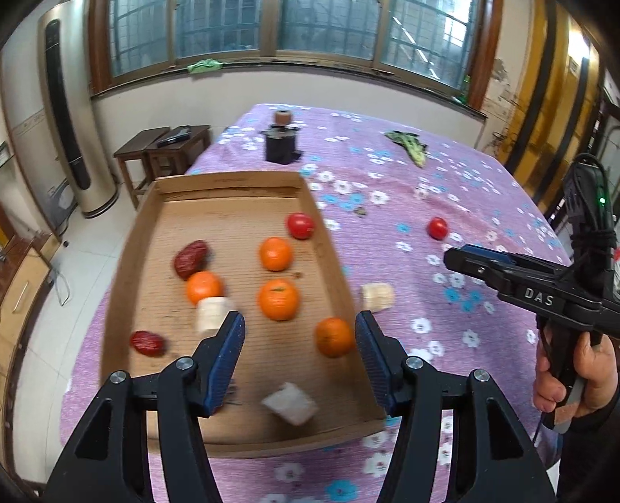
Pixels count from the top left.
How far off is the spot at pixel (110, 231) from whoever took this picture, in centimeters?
121.1
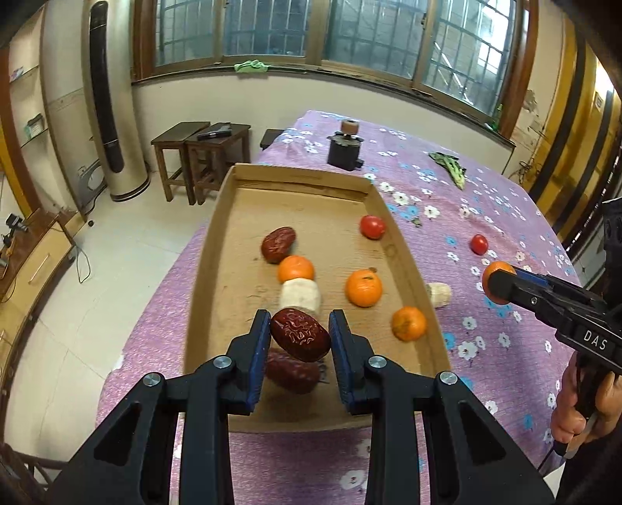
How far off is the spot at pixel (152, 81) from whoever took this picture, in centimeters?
114.5
